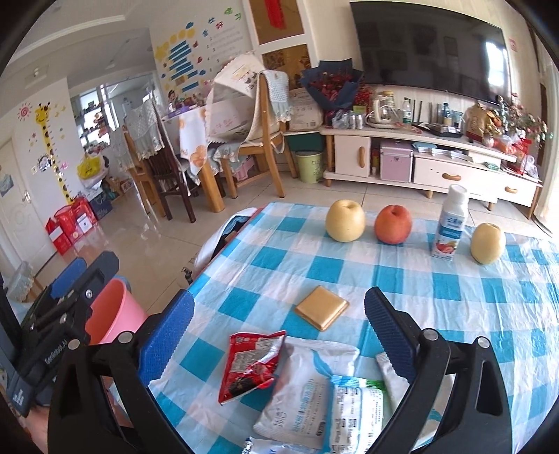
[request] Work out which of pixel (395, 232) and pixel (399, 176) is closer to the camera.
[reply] pixel (395, 232)
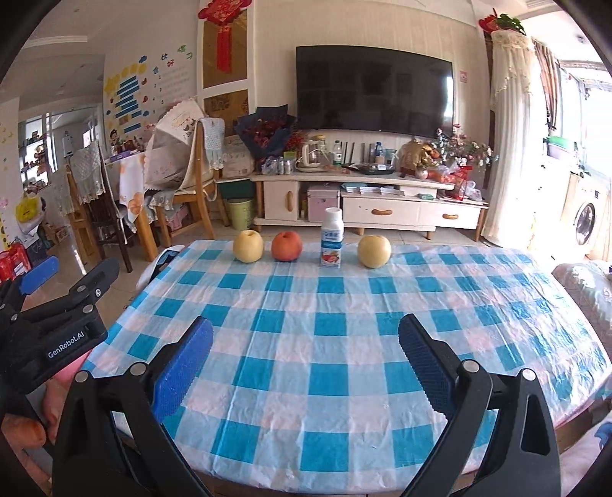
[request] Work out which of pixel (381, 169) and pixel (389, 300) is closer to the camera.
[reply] pixel (389, 300)
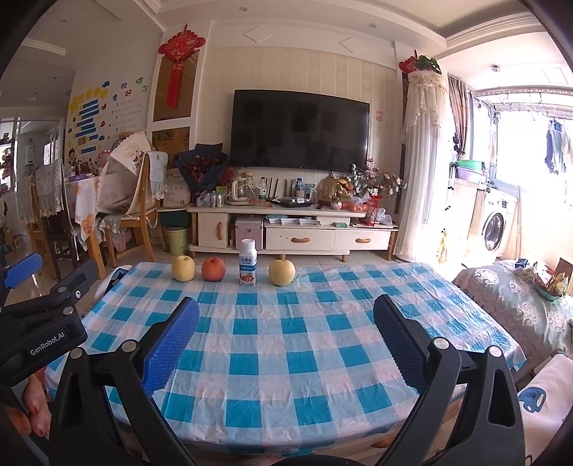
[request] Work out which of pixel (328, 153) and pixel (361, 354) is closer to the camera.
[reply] pixel (361, 354)
